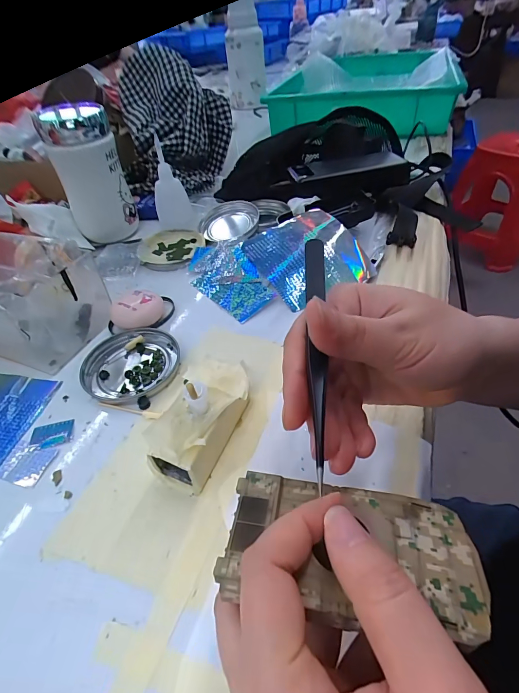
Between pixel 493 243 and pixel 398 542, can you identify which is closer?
pixel 398 542

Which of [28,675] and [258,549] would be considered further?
[28,675]

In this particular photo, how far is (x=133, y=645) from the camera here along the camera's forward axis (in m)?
0.167

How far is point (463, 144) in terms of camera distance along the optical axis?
2.287 meters

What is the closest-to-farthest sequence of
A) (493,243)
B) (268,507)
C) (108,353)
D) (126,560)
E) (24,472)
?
(268,507) < (126,560) < (24,472) < (108,353) < (493,243)

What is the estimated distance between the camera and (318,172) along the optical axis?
0.454 meters

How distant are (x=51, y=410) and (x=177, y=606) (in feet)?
0.566

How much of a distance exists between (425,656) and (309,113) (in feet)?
2.576

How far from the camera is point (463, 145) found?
7.502 feet

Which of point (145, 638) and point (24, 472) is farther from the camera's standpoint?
point (24, 472)

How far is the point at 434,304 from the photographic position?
176mm

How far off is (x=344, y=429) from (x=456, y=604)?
0.239 feet

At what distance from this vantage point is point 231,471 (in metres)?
0.225

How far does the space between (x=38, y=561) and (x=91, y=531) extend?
1.15 inches

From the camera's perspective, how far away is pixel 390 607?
10.5 centimetres

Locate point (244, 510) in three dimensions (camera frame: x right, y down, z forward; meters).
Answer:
(-0.006, 0.070, 0.151)

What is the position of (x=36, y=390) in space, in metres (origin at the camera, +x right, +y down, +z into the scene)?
(-0.183, 0.036, 0.288)

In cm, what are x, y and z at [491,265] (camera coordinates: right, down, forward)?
(106.5, -37.3, 161.4)

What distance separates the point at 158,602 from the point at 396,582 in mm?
130

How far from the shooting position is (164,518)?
20.8 centimetres

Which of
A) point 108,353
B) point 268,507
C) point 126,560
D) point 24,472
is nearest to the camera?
point 268,507

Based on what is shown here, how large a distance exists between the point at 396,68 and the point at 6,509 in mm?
1257

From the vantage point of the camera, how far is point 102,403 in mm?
267
